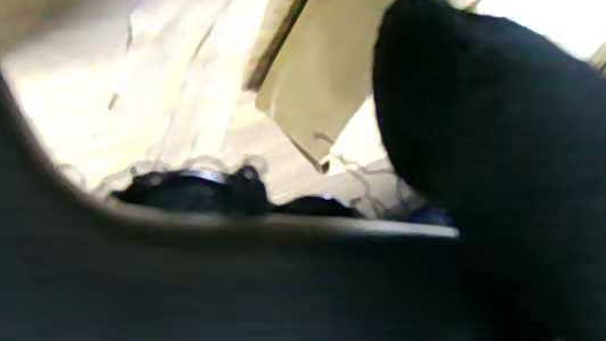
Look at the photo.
Less than 400 mm from the camera: is that where pixel x=153, y=80 is? -> Yes.
Less than 600 mm from the camera: is that where pixel x=289, y=163 is? -> Yes.
Less than 260 mm from the camera: is that where pixel x=30, y=20 is? -> Yes.
Less than 90 mm from the camera: is that where pixel x=288, y=57 is? -> No.
